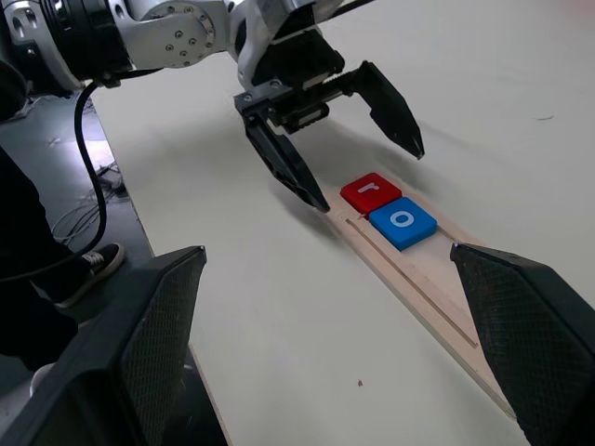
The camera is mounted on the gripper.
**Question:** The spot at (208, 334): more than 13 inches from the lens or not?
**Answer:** no

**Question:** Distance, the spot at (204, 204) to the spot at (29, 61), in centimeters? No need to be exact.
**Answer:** Estimated: 15 centimeters.

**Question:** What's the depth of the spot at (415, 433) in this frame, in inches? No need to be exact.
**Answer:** Around 6 inches.

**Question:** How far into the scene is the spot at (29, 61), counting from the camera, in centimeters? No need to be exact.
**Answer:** Somewhere near 25 centimeters.

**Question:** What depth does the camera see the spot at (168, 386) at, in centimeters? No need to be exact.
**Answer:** Close to 7 centimeters.

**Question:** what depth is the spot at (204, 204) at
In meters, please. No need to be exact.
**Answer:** It's 0.29 meters away.

